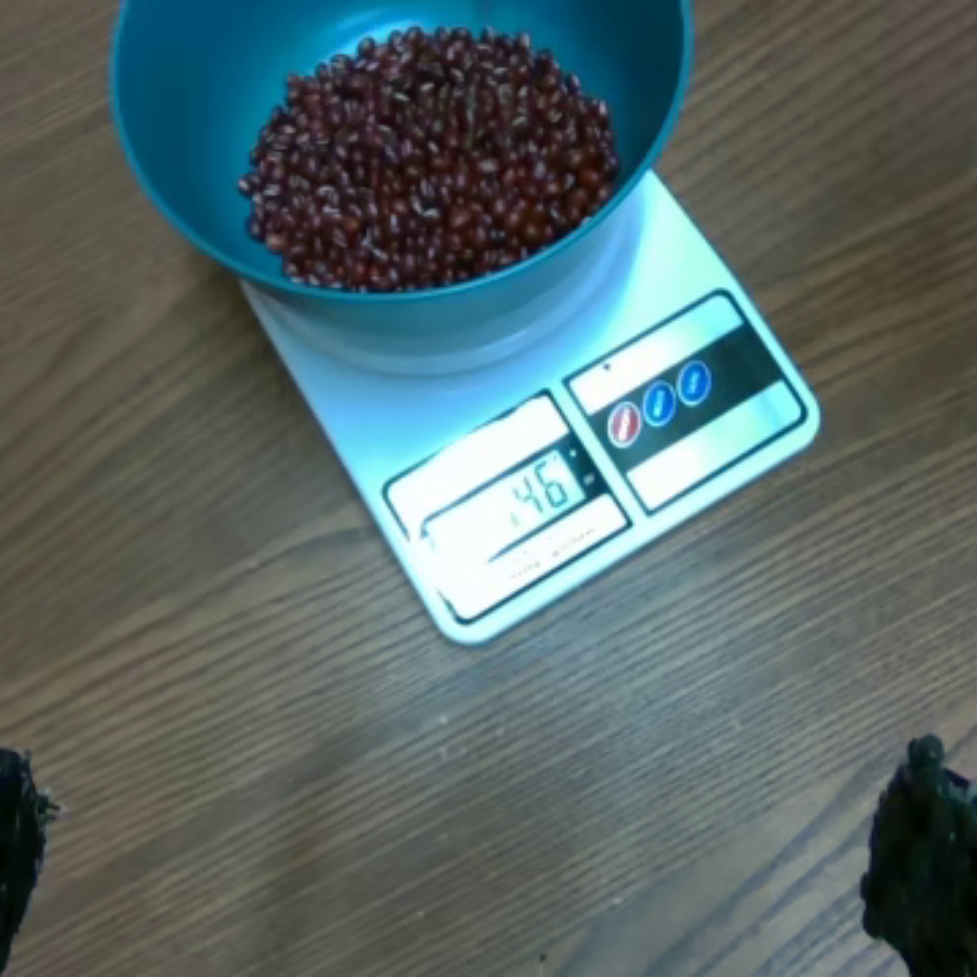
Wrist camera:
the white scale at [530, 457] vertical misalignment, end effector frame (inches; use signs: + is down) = 2.0
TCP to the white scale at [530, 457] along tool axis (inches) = 8.2
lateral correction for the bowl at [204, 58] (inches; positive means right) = -3.5
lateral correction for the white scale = right
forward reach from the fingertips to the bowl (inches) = 9.9
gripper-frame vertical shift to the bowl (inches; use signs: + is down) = -2.9
